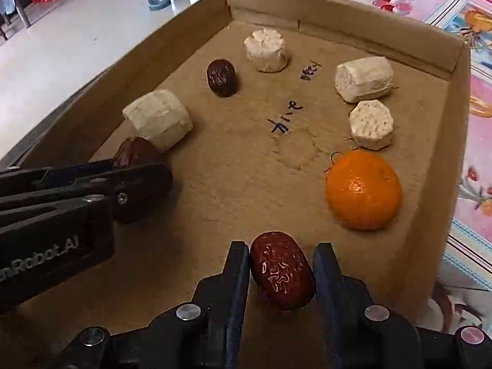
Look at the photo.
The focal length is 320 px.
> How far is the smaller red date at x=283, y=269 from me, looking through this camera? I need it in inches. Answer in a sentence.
The smaller red date at x=283, y=269 has a depth from the camera of 4.4 inches.
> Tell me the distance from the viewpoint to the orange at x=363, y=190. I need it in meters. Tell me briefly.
The depth of the orange at x=363, y=190 is 0.130 meters.
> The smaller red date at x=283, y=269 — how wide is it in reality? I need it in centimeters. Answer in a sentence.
Side to side, the width of the smaller red date at x=283, y=269 is about 2.1 centimeters.
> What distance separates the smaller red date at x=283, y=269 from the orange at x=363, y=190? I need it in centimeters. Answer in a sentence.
Measured in 3D, the distance from the smaller red date at x=283, y=269 to the orange at x=363, y=190 is 4.7 centimeters.
